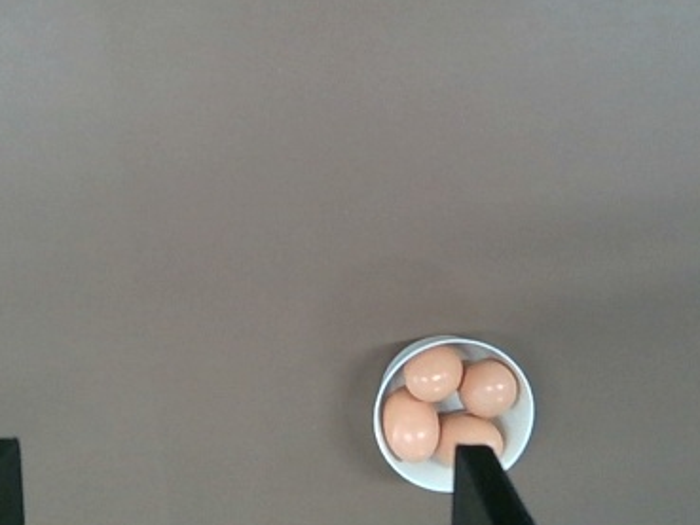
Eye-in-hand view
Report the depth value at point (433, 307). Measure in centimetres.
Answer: ~58.6cm
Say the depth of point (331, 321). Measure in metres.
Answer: ~0.580m
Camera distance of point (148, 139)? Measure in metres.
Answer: ~0.535m
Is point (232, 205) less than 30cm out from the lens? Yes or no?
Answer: No
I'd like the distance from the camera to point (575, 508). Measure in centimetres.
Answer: ~63.4cm
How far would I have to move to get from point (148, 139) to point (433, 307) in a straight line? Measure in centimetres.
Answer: ~25.5cm
